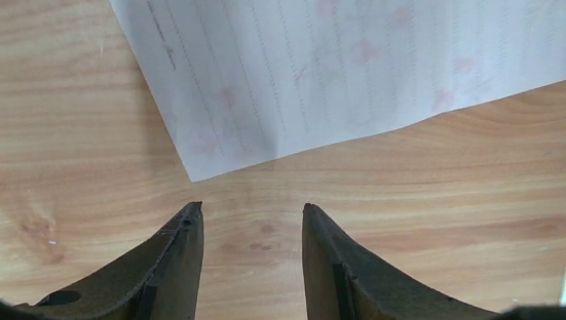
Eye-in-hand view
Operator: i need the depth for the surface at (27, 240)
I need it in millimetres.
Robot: 170 mm.
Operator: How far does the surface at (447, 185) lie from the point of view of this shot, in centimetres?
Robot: 19.4 cm.
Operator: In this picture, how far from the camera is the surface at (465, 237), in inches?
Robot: 8.5 in.
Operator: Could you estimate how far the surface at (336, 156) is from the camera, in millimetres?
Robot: 174 mm.
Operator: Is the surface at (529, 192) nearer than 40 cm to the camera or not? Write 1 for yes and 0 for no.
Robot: 1
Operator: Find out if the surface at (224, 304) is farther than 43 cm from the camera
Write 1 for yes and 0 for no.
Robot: 0
